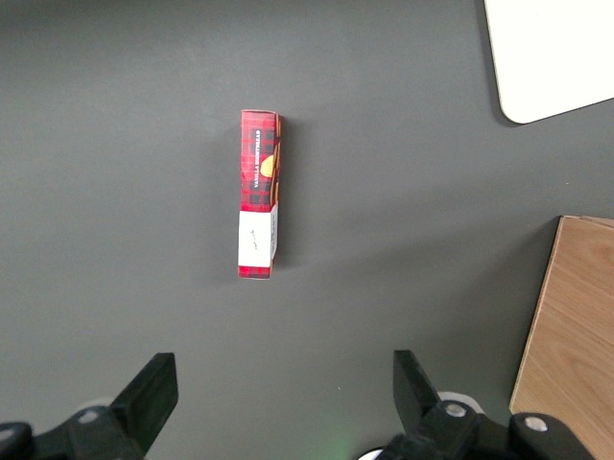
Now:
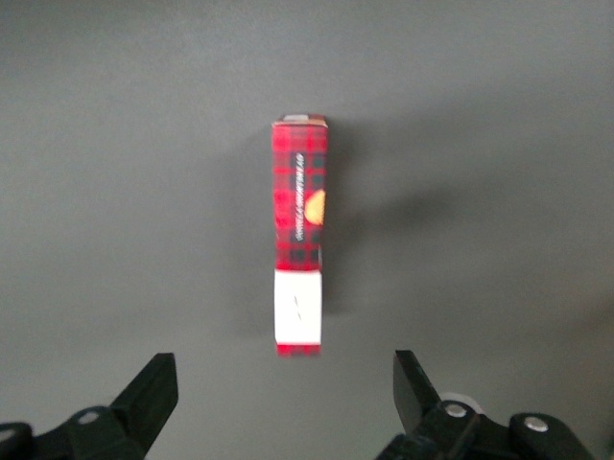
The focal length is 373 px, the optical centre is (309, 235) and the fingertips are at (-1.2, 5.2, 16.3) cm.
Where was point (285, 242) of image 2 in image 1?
[247, 190]
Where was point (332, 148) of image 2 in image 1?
[287, 138]
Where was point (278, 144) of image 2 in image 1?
[244, 123]
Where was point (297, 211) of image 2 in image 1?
[255, 169]
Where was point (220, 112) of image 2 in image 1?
[211, 110]
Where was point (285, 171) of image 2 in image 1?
[248, 141]
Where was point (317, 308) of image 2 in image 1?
[268, 238]
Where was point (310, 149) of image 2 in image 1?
[265, 127]
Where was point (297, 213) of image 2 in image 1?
[255, 169]
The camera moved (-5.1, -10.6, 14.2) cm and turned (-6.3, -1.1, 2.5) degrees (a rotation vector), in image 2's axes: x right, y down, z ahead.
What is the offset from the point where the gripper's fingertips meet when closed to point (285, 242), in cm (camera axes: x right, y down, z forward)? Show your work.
In image 1: (247, 190)
Lens distortion: small
Without the rotation = (247, 190) rotated by (6.3, 1.1, -2.5) degrees = (250, 151)
Disparity in y = 151 - 242 = -91 px
Pixels from centre = 151 - 235 = -84 px
Depth = (focal length * move down - pixels from centre * move ahead) / disparity = (373 * (-10.6) - (-84) * 14.2) / (-91) = (-3953.8 - (-1192.8)) / (-91) = -2761 / (-91) = 30.3 cm
Right of the camera = (x - centre x) * depth / focal length = (285 - 309) * 30.3 / 373 = -1.9 cm
Down from the camera = (y - centre y) * depth / focal length = (242 - 235) * 30.3 / 373 = 0.6 cm
From the fingertips = (right, down, depth) - fingertips = (-1.9, 0.6, 30.3) - (-1.2, 5.2, 16.3) = (-0.7, -4.6, 14.0) cm
Between the fingers? no
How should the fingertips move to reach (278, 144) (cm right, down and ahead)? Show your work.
In image 1: (244, 123)
Lens distortion: small
Without the rotation = (244, 123) rotated by (6.3, 1.1, -2.5) degrees = (243, 80)
Disparity in y = 80 - 144 = -64 px
Pixels from centre = 80 - 235 = -155 px
Depth = (focal length * move down - pixels from centre * move ahead) / disparity = (373 * (-10.6) - (-155) * 14.2) / (-64) = (-3953.8 - (-2201)) / (-64) = -1752.8 / (-64) = 27.4 cm
Right of the camera = (x - centre x) * depth / focal length = (278 - 309) * 27.4 / 373 = -2.3 cm
Down from the camera = (y - centre y) * depth / focal length = (144 - 235) * 27.4 / 373 = -6.7 cm
From the fingertips = (right, down, depth) - fingertips = (-2.3, -6.7, 27.4) - (-1.2, 5.2, 16.3) = (-1.1, -11.9, 11.1) cm
Between the fingers? no
